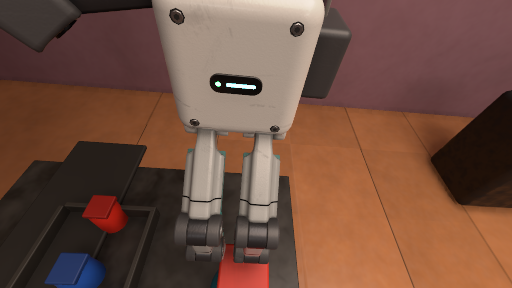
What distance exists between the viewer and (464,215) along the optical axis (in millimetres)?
1383

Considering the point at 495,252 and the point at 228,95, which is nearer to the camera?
the point at 228,95

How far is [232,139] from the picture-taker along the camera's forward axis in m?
1.638

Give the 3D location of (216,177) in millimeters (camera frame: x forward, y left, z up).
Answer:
(107, 19, -16)

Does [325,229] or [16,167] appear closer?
[325,229]

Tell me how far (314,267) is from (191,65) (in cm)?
127.1

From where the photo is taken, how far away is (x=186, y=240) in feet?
0.329

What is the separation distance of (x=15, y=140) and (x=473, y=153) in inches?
116.17

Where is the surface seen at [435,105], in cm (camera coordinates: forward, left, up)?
(197.9, -162.9, 34.9)

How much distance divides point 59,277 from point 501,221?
2.130m

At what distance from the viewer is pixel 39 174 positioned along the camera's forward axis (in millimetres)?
403

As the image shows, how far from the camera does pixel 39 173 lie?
40.5 cm

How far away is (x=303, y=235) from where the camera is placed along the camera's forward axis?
1215 mm

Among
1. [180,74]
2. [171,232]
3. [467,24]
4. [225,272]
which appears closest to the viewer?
[180,74]

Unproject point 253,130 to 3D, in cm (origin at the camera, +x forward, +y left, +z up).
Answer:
(9.7, 0.1, 0.6)

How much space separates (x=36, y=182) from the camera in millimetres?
393

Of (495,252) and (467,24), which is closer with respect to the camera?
(495,252)

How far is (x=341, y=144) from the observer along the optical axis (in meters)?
1.700

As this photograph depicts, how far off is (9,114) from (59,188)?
1.952 m

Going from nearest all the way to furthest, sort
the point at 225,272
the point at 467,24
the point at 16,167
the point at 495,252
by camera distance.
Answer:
the point at 225,272
the point at 495,252
the point at 16,167
the point at 467,24

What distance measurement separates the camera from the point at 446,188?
1509 mm

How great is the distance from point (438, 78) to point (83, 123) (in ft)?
9.168

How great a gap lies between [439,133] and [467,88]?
42.8 cm
